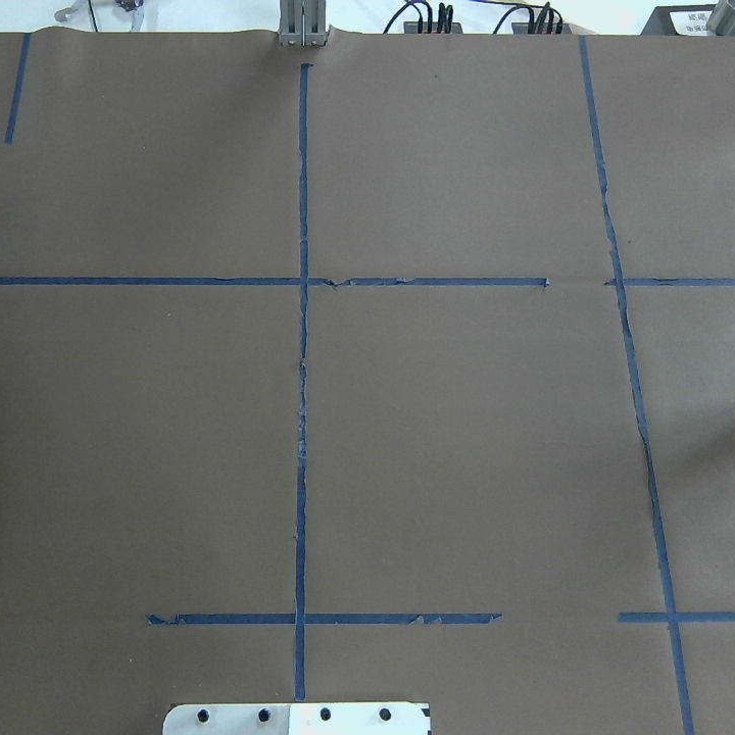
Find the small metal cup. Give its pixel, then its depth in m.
(729, 17), 1.073 m
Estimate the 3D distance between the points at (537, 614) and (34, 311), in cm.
68.9
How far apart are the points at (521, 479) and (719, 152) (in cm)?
55.4
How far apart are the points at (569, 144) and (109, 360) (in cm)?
67.9
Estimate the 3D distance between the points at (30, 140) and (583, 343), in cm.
77.7
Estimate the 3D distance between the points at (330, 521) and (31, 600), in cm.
33.3
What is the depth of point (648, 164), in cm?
96.9
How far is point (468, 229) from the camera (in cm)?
92.8
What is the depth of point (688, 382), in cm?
85.6
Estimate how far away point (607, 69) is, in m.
1.020
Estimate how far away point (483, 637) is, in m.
0.754
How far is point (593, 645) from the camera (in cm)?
75.0
